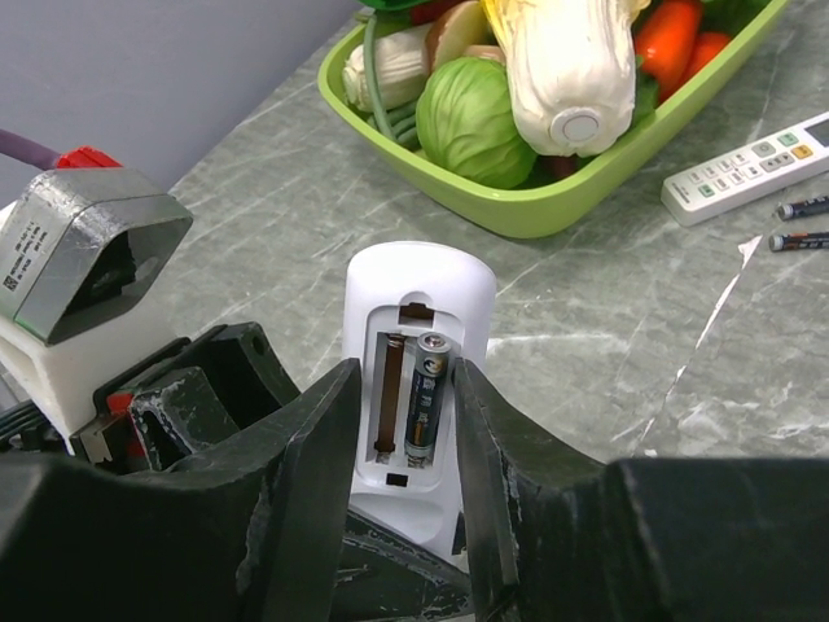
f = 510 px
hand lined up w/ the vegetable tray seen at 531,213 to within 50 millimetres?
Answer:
No.
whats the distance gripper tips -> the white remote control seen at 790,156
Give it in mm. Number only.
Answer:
350
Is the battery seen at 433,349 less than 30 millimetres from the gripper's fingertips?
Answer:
Yes.
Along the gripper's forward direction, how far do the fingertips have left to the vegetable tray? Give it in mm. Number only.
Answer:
180
